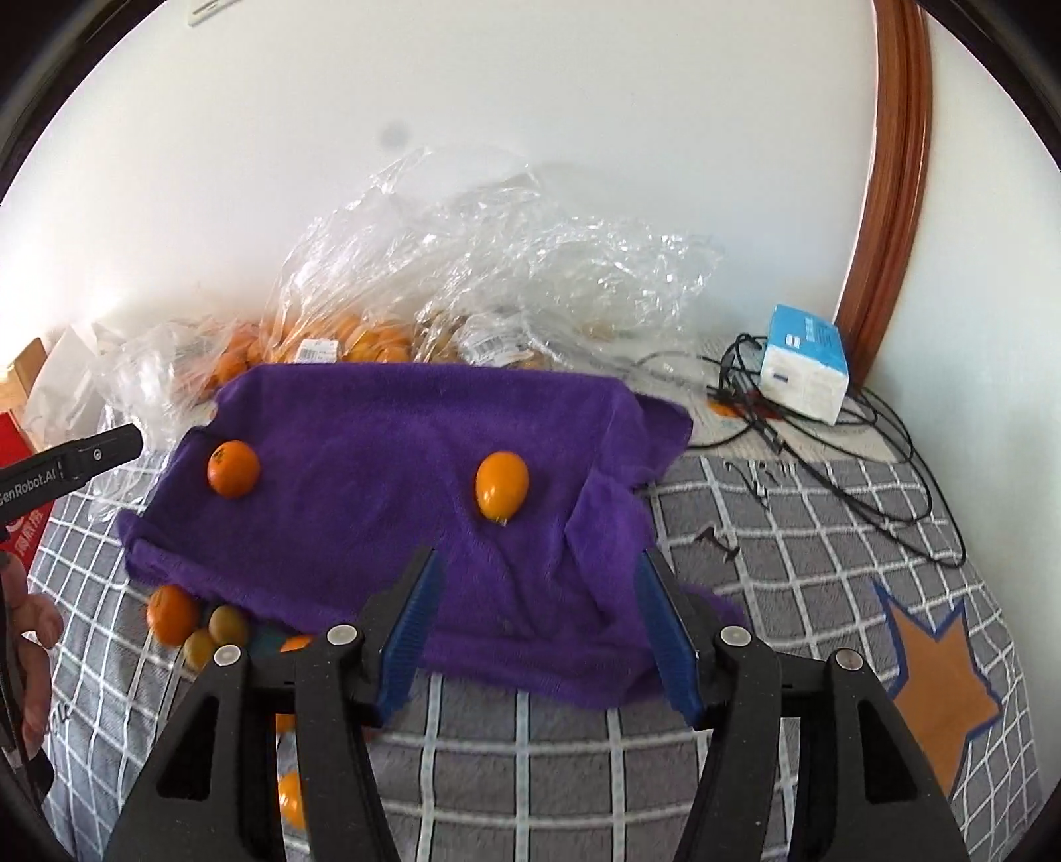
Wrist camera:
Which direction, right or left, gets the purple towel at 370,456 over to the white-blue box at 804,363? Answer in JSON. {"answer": "right"}
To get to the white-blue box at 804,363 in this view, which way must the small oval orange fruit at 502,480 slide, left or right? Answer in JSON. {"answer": "right"}
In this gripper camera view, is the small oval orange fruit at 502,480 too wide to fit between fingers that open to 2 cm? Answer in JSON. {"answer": true}
